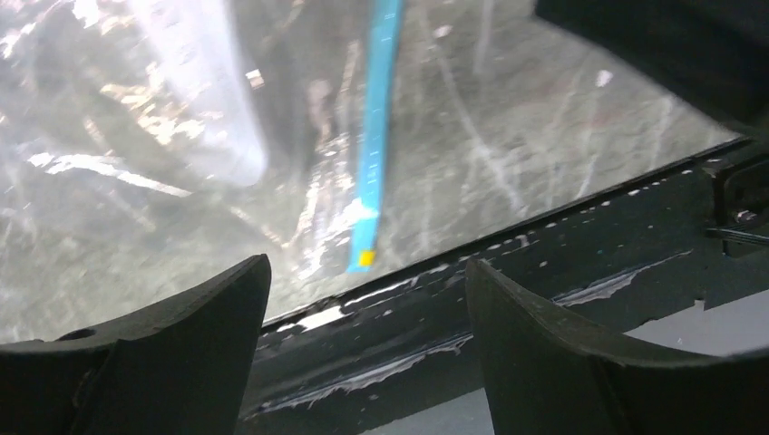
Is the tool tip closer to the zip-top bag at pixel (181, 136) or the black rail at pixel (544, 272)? zip-top bag
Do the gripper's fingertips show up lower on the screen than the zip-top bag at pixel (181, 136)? yes
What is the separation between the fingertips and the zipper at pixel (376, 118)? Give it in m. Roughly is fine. 0.12
